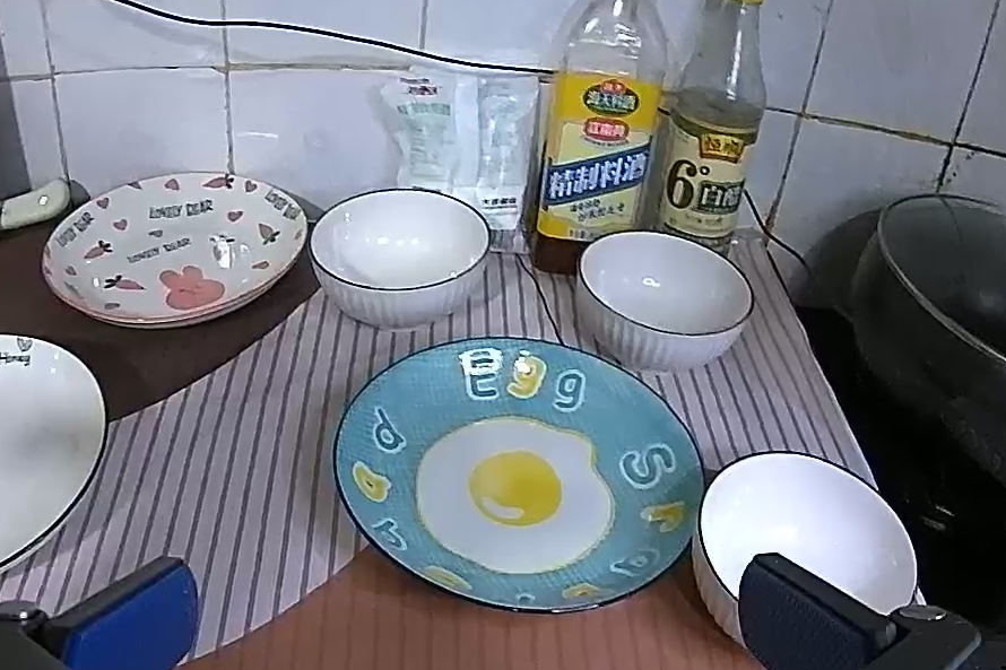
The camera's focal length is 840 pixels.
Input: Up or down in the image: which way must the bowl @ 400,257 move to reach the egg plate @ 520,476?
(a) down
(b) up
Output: (a)
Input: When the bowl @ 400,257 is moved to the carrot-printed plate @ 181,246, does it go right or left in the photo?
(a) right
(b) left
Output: (b)
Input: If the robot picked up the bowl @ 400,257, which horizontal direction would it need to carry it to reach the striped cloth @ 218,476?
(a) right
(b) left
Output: (b)
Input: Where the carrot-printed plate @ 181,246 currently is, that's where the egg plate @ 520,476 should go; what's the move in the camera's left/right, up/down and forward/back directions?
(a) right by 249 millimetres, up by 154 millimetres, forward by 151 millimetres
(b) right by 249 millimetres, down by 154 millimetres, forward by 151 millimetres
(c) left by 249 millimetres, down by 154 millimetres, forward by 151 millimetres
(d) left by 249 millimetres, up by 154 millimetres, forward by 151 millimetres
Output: (d)
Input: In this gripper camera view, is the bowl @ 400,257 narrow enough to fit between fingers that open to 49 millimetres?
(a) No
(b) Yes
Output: (a)
